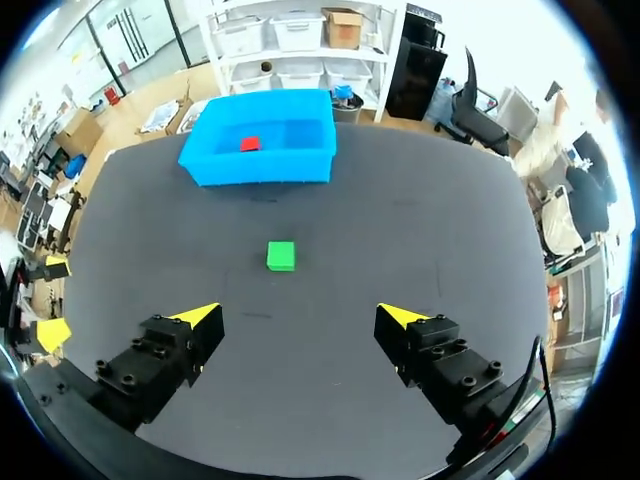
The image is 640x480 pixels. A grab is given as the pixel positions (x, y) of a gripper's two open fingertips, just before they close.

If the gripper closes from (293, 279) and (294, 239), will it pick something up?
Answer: Yes

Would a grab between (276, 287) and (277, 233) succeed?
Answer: Yes

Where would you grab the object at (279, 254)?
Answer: [[263, 259], [303, 259]]

